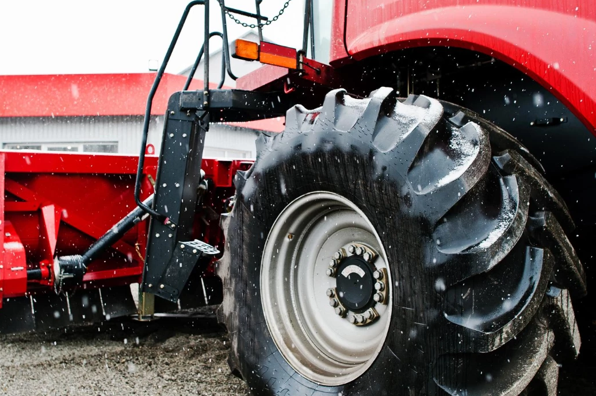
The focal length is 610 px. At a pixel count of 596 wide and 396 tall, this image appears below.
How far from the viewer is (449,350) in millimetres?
1690

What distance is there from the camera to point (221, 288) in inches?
168

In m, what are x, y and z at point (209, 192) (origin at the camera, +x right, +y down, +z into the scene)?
(-0.59, -0.04, 4.04)

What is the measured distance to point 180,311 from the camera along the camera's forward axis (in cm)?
498

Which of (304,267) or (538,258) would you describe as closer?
(538,258)

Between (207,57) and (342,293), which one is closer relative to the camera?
(342,293)

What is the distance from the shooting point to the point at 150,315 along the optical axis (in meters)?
3.54

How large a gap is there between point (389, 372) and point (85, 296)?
9.20 ft

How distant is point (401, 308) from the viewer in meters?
1.81

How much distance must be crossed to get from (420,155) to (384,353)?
62 cm

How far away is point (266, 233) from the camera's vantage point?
2401 millimetres

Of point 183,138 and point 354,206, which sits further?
point 183,138

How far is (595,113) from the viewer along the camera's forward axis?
166cm

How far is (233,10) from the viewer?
9.90 feet

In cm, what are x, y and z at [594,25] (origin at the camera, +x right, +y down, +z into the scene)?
(80, -47, 167)

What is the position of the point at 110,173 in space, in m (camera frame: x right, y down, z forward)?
(-1.30, -0.17, 4.21)

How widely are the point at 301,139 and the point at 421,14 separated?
0.61m

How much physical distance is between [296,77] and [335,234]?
791mm

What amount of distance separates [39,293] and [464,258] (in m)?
3.08

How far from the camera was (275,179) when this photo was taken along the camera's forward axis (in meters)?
2.32

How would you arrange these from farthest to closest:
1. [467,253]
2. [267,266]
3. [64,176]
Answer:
[64,176]
[267,266]
[467,253]

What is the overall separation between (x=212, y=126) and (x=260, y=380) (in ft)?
36.4

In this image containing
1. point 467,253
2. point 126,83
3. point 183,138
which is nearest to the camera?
point 467,253
